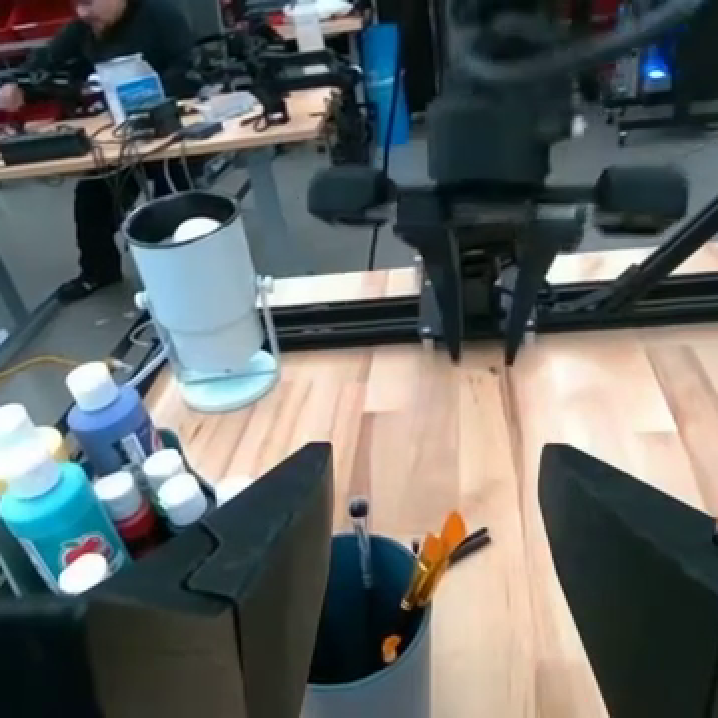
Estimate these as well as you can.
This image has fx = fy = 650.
### How far ahead along the tool axis is the cup at column 358, row 689 from the TCP (cm)? Digits only.
11.4

### How much should the claw move across and up or down to aim at the cup at column 358, row 689 (cm)? Digits only. Use signs: + is right and up.
(-2.1, -16.8)

